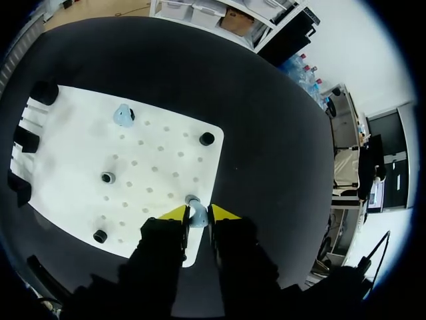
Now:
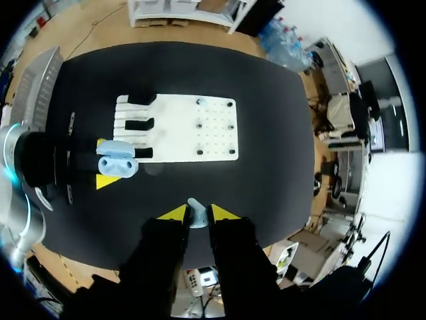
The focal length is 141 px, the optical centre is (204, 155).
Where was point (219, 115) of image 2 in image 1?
[169, 159]
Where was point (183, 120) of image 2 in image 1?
[84, 152]
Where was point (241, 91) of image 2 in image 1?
[245, 116]
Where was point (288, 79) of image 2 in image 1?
[318, 118]
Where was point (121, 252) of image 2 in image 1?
out of view
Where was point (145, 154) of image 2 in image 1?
[20, 195]
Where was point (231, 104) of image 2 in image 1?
[209, 138]
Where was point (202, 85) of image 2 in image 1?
[159, 81]
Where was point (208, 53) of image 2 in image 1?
[198, 37]
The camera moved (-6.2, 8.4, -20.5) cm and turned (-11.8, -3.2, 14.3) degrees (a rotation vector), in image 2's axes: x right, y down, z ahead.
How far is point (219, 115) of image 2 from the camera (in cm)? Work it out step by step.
Match in image 1: (169, 159)
Lens distortion: small
Without the rotation = (169, 159) rotated by (11.8, 3.2, -14.3) degrees = (175, 138)
Parallax in x = 175 - 219 = -44 px
Pixels from centre = 175 - 204 = -29 px
Depth = (focal length * move right - pixels from centre * move ahead) / parallax = (141 * (-6.2) - (-29) * (-20.5)) / (-44) = (-874.2 - 594.5) / (-44) = -1468.7 / (-44) = 33.4 cm
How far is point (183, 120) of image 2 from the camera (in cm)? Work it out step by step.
Match in image 1: (84, 152)
Lens distortion: too large to triangulate
Depth by eye ≈ 31.1 cm
